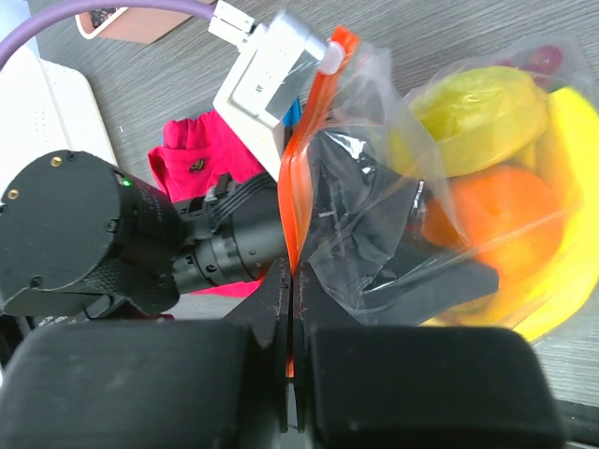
Query: How much farther into the scene does pixel (122, 168) lie than pixel (267, 319)? (in mm) Reply in plain English.
Result: Estimated 514 mm.
Query: Pixel (180, 302) farther than pixel (173, 235) by? (in mm) Reply in plain English.
Result: Approximately 383 mm.
Query: Pixel (94, 21) or pixel (470, 205): which one is nearer the camera? Reply in plain English.
Result: I'd say pixel (470, 205).
Query: Range to pixel (219, 82)? (in mm) Reply in plain English.
Result: It's 437 mm away.
Query: If I drew a straight line from pixel (94, 21) to pixel (267, 319), how long would it be? (in mm) Reply in plain English.
Result: About 504 mm.
